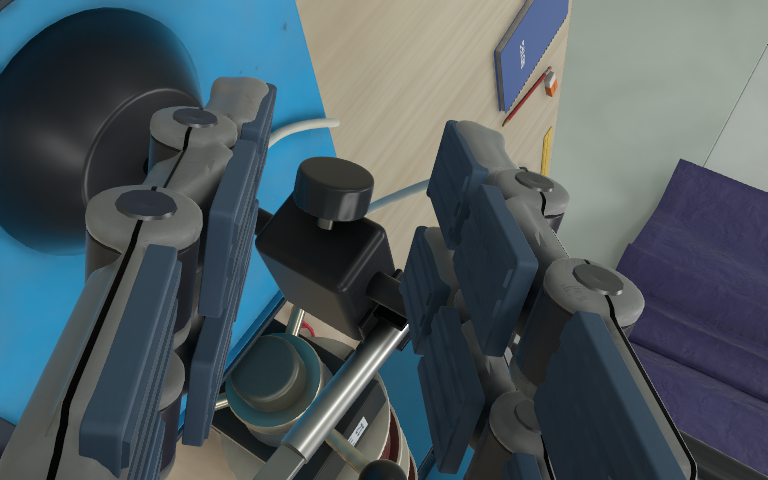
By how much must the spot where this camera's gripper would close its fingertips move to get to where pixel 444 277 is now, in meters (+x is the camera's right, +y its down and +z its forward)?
(0.022, 0.009, 0.002)

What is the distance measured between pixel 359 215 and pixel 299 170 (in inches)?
0.90

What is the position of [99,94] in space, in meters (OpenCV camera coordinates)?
(-0.100, -0.051, 0.243)

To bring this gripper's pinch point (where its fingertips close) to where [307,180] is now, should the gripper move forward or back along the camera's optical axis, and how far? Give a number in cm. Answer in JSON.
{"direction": "forward", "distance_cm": 5.9}

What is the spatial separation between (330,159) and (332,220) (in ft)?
0.077

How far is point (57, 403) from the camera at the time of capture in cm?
6.4

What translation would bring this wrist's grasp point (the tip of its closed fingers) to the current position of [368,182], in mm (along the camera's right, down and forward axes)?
(4, -17, 65)

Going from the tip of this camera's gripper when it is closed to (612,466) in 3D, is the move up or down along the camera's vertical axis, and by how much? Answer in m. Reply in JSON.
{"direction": "down", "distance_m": 0.027}

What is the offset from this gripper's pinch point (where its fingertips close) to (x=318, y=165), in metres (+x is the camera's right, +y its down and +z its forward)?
(-0.012, -0.023, 0.068)

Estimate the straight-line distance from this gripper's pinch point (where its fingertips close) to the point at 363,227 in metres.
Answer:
0.075

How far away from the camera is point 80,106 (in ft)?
0.789

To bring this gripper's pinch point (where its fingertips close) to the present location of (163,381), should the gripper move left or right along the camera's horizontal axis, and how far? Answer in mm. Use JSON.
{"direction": "left", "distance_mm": 19}

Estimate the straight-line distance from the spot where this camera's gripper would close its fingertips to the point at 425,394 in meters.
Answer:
0.037

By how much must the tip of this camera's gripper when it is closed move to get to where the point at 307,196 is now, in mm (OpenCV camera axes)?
(-15, -12, 60)

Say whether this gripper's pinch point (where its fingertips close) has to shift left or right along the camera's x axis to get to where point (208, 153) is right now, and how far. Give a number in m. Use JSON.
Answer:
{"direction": "left", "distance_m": 0.020}

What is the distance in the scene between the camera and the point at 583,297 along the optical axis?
9.9 centimetres

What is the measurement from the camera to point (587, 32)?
258.7cm

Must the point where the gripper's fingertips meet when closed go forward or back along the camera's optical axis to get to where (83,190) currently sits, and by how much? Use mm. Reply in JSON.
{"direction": "forward", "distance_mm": 100}

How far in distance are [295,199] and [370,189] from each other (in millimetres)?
23

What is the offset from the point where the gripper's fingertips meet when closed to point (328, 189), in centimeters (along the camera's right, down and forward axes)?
(-0.8, -1.4, 5.7)
